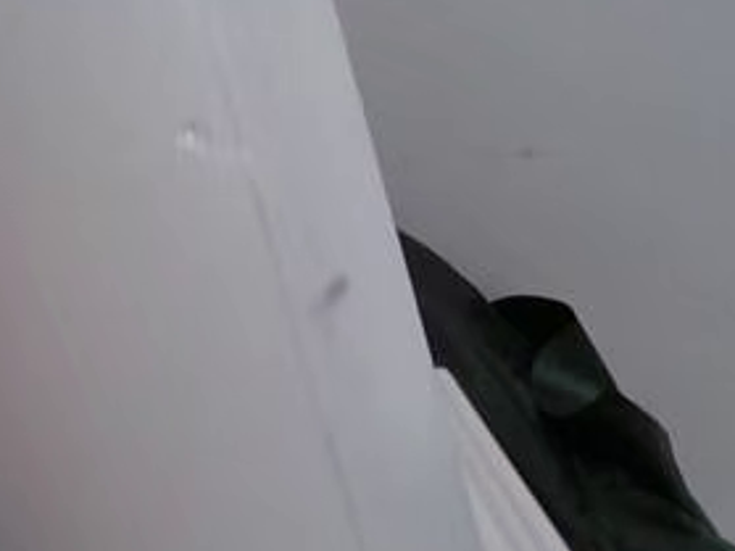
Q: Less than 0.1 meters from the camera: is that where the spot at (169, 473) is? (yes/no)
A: yes
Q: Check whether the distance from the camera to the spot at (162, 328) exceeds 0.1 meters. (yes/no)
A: no
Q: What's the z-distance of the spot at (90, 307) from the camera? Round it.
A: Seen from the camera, the spot at (90, 307) lies at a depth of 0.06 meters.
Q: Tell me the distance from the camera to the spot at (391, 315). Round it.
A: The spot at (391, 315) has a depth from the camera of 0.07 meters.
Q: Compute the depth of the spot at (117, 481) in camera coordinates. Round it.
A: The estimated depth of the spot at (117, 481) from the camera is 0.06 meters.
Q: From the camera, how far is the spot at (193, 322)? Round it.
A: The camera sees the spot at (193, 322) at a depth of 0.06 meters.
